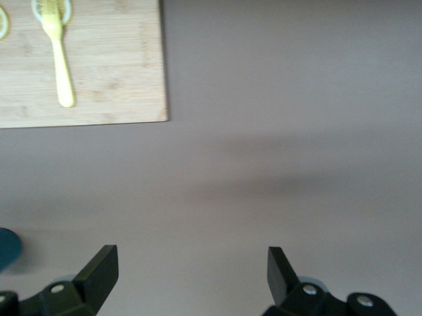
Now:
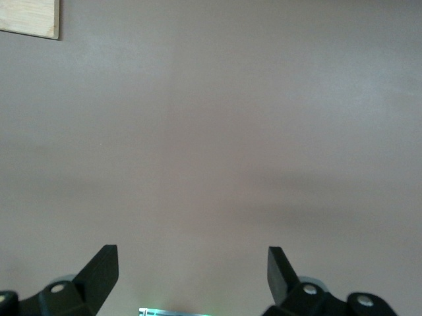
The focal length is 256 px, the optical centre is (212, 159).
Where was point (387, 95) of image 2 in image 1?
out of view
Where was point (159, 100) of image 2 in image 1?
[291, 165]
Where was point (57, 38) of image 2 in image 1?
[167, 120]
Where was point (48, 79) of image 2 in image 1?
[162, 167]
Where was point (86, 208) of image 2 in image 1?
[219, 297]
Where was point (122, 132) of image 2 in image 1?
[252, 209]
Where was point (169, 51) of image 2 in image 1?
[297, 109]
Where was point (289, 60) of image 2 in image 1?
out of view
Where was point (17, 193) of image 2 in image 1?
[141, 296]
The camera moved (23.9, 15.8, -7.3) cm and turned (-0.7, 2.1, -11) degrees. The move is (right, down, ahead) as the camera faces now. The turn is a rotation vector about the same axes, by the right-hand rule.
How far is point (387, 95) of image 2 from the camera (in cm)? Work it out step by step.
Same point in image 1: out of view, so can't triangulate
Depth by eye ≈ 55.0 cm
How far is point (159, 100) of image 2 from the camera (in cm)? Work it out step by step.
Same point in image 1: (291, 165)
Lens distortion: small
Without the rotation = (291, 165) rotated by (0.7, -2.1, 11) degrees = (279, 176)
Parallax in x = 279 − 159 = 120 px
Pixels from centre = 279 − 212 = 67 px
Depth = (focal length × move right − pixels from centre × move ahead) ÷ parallax = (256 × 23.9 − 67 × (-7.3)) ÷ 120 = (6118.4 − (-489.1)) ÷ 120 = 6607.5 ÷ 120 = 55.1 cm
